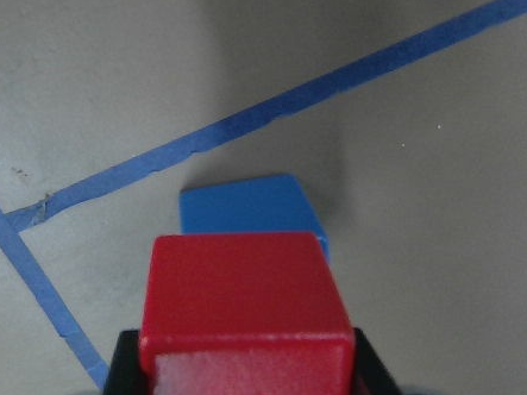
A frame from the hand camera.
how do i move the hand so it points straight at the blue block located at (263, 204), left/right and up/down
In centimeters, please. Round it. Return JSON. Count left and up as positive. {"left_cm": -1, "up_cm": 4}
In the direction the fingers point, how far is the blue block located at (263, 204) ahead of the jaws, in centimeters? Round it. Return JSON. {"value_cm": 5}
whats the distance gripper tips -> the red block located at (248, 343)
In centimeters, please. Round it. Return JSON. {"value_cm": 3}
